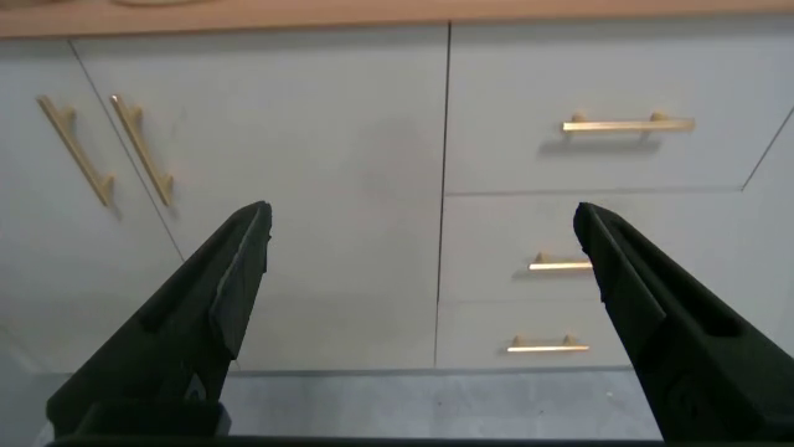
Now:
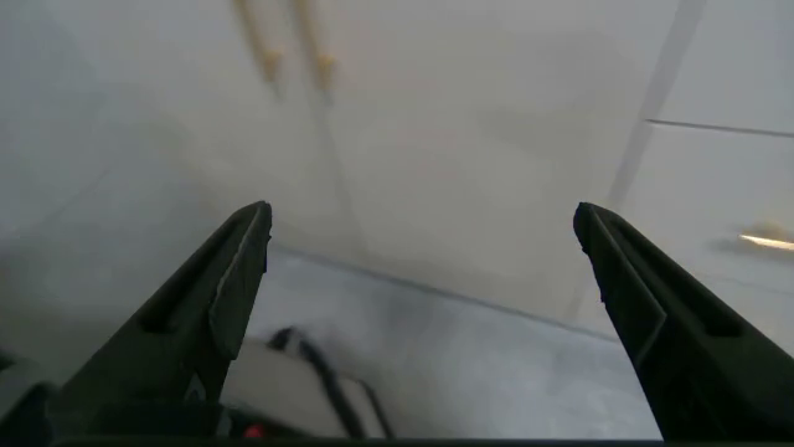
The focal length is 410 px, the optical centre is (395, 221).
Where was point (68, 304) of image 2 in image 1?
out of view
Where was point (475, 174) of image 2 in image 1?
[325, 255]
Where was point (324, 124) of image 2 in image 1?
[171, 236]
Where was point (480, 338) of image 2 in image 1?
[366, 408]
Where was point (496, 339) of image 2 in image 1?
[381, 404]
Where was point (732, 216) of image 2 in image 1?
[515, 250]
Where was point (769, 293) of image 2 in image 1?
[557, 300]
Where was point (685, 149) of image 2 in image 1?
[471, 209]
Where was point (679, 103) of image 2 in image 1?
[456, 178]
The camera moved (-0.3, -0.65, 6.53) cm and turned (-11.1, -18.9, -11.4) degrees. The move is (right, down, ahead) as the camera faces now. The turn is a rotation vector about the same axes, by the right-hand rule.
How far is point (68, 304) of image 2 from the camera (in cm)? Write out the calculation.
Match in image 1: out of view, so can't triangulate
Depth by eye ≈ 73.5 cm
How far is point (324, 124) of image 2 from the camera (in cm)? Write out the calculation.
Match in image 1: (171, 236)
Lens distortion: small
With the camera's turn undone = (171, 236) rotated by (11.1, 18.9, 11.4) degrees = (330, 131)
Parallax in y = 131 − 124 = 7 px, too small to triangulate
Depth by eye ≈ 51.2 cm
